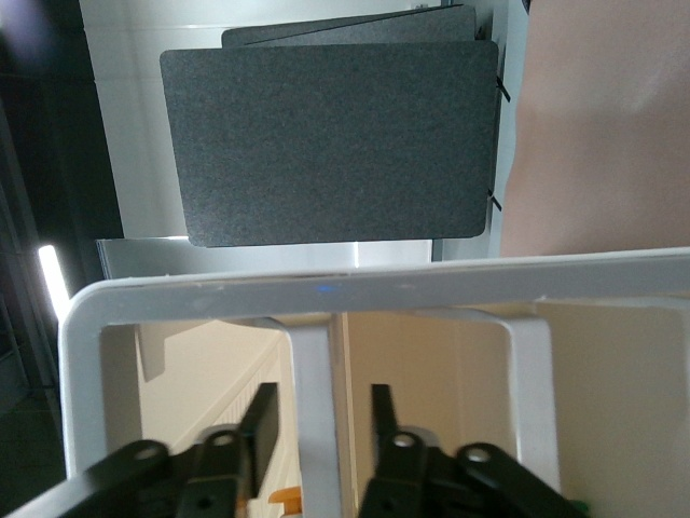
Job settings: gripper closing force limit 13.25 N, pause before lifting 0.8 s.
**Out of the point at (272, 390) and the point at (260, 309), which one is the farther away?**
The point at (272, 390).

**From the point at (623, 38), how far is the white upright bar at (316, 421)?**
~36.2 cm.

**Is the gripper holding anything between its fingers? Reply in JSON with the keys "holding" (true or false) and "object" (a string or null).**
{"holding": false, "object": null}

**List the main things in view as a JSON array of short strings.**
["grey felt-like panels", "white frame with bars", "black gripper fingers", "small orange object", "bright light", "tan surface"]

**Which object has the greater depth, the point at (222, 438) or the point at (152, 391)?**
The point at (152, 391).

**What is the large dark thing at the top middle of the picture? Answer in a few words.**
A dark grey felt-like panel

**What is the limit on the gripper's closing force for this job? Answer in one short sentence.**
The gripper's closing force limit is 13.25 N.

